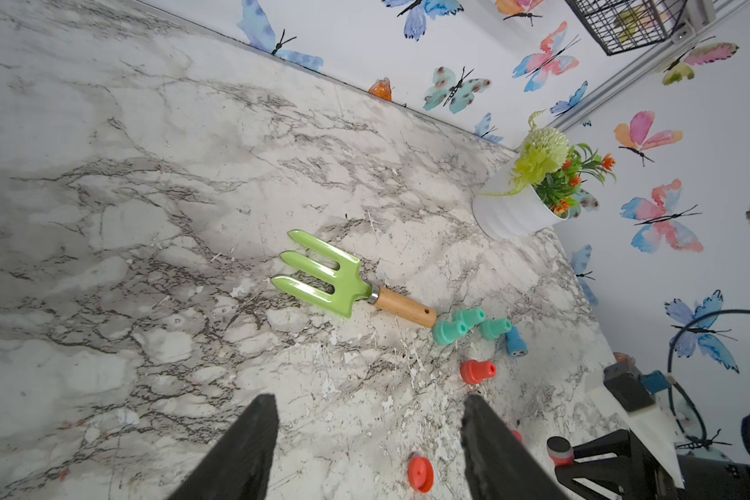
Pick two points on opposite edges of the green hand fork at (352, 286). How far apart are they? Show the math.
Physical size ≈ 18.8 cm
Edges: (280, 255), (434, 323)
Size in the image = √((434 − 280)² + (323 − 255)²) = 168 px
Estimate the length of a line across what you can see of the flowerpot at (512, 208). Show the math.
Physical size ≈ 11.1 cm
Edges: (483, 231), (534, 191)
Size in the image = √((534 − 483)² + (231 − 191)²) = 65 px
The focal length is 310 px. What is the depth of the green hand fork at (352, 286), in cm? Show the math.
Depth = focal length × physical size / size in the image = 310 × 18.8 / 168 = 34.7 cm
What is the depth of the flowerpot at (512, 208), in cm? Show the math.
Depth = focal length × physical size / size in the image = 310 × 11.1 / 65 = 52.9 cm
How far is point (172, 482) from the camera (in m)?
0.201
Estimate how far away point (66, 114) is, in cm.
25.2
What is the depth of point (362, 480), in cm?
26.7
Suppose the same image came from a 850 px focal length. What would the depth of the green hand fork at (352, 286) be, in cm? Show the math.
Depth = focal length × physical size / size in the image = 850 × 18.8 / 168 = 95.1 cm
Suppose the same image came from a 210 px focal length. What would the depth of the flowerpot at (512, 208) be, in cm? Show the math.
Depth = focal length × physical size / size in the image = 210 × 11.1 / 65 = 35.9 cm
